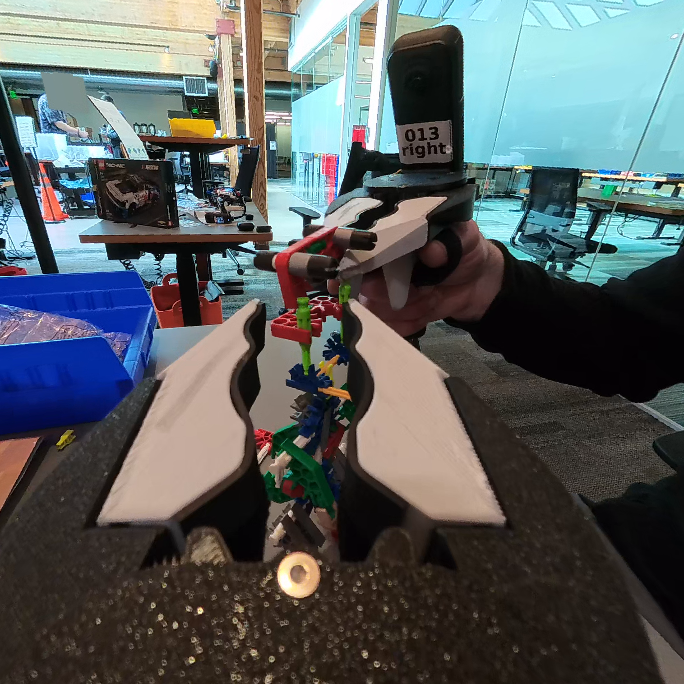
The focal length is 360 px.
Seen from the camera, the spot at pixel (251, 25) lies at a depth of 3.09 m.
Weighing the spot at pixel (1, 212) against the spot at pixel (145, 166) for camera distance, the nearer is the spot at pixel (145, 166).
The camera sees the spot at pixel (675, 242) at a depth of 4.16 m.
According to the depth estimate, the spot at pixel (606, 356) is 0.39 m from the camera.
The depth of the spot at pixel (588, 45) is 1.84 m.
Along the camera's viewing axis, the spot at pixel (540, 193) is 2.74 m out.
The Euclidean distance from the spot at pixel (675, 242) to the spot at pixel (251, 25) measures 4.67 m.
